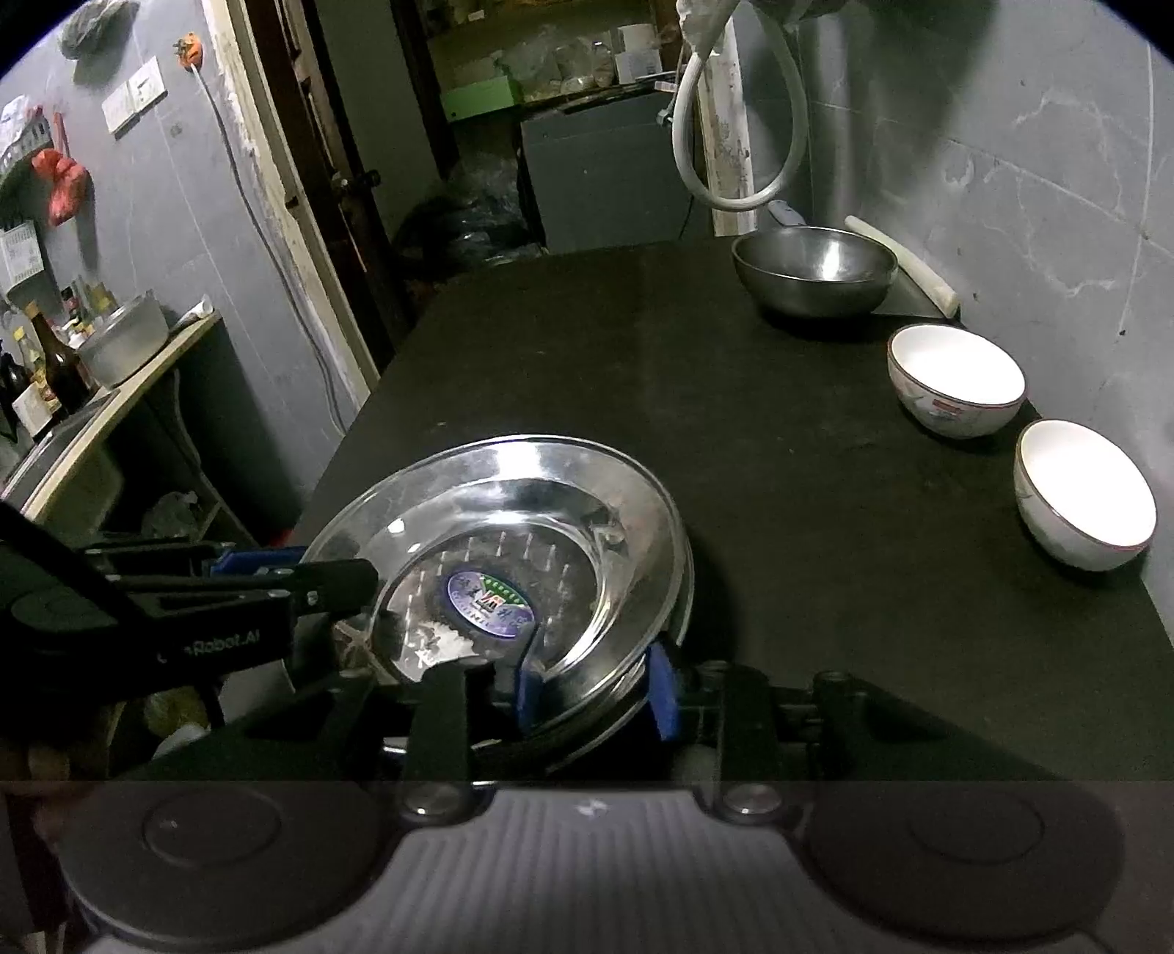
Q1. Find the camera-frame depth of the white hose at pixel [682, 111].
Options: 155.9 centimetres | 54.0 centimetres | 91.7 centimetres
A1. 54.0 centimetres

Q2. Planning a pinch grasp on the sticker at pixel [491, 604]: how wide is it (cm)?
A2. 2.0 centimetres

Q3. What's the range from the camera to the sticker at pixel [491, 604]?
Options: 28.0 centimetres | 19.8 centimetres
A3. 19.8 centimetres

